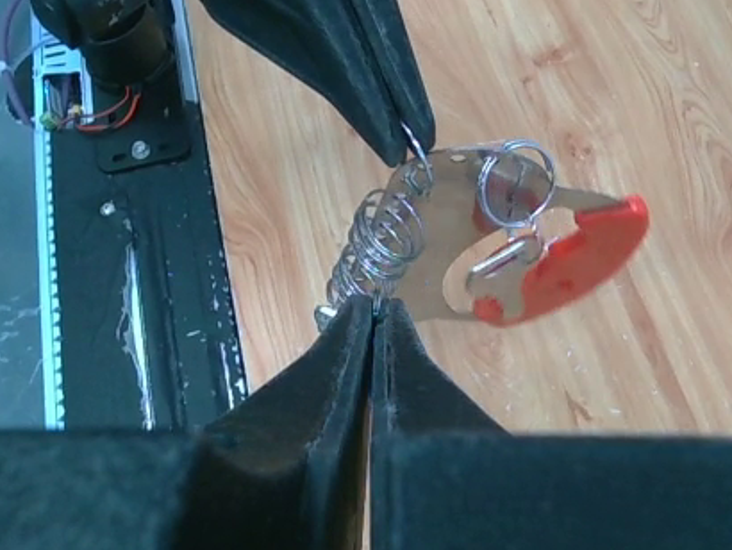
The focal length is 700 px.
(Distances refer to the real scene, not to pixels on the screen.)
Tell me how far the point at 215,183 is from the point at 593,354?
29.8 centimetres

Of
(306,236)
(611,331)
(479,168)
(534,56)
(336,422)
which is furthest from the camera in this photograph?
(534,56)

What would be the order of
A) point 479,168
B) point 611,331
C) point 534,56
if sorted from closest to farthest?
1. point 479,168
2. point 611,331
3. point 534,56

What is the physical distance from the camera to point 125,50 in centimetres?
50.9

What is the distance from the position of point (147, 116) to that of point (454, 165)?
42.8 cm

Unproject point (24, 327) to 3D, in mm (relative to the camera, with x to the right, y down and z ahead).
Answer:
(-233, 35, 490)

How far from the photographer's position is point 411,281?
0.595 feet

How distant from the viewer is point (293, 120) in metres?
0.540

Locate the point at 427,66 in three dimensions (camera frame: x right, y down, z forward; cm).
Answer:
(5.0, -16.9, 55.1)

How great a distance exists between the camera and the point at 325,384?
0.097 m

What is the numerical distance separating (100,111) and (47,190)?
0.239ft

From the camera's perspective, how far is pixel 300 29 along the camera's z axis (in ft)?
0.592

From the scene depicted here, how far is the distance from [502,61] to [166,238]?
296 mm

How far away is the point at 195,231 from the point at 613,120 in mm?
327

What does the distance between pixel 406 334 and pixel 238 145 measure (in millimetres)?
442

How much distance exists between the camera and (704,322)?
1.504 ft

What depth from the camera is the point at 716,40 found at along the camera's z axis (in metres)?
0.542

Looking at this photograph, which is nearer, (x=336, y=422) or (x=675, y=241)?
(x=336, y=422)

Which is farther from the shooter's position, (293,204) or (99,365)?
(293,204)

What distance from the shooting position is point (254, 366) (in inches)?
18.52

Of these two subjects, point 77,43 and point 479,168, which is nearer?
point 479,168

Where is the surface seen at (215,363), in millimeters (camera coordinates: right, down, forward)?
(-99, 58, 473)

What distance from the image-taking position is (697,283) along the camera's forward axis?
469 mm
